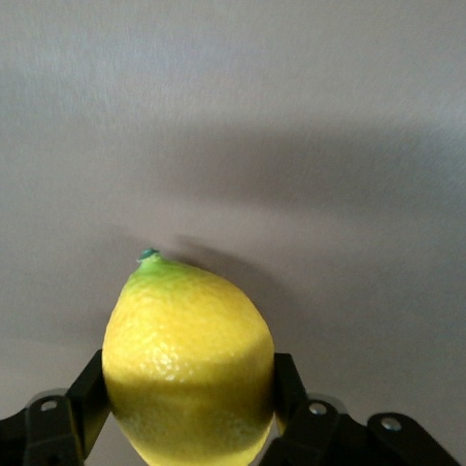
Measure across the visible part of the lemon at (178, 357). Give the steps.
Real size ≈ 6.1 cm
Opposite edges: (102, 357), (273, 357)
Size in pixels = 273 - 102 = 171 px
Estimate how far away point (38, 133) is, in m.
0.156
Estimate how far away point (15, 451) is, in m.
0.102
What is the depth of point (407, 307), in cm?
16.6
